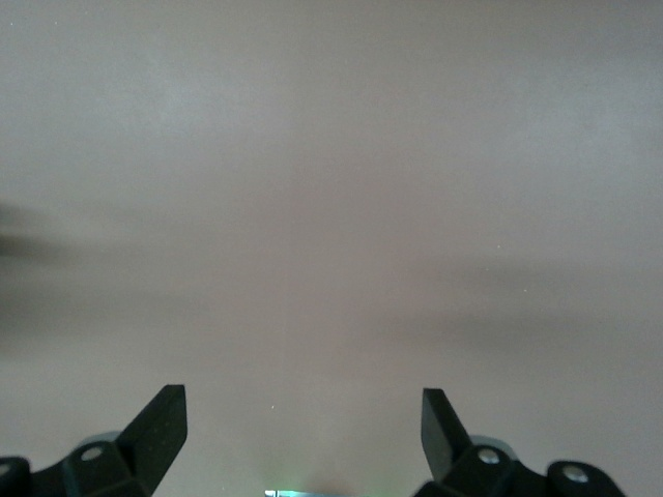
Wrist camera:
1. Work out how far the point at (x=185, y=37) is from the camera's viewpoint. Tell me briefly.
52.6 cm, roughly.
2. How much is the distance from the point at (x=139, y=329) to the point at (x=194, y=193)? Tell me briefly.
Close to 23.3 cm.
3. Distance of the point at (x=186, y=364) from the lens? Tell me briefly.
That's 62.7 cm.
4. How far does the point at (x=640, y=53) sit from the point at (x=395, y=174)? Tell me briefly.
About 35.1 cm apart.
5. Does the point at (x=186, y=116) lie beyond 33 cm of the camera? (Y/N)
Y
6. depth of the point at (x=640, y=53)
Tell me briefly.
That's 51.7 cm.
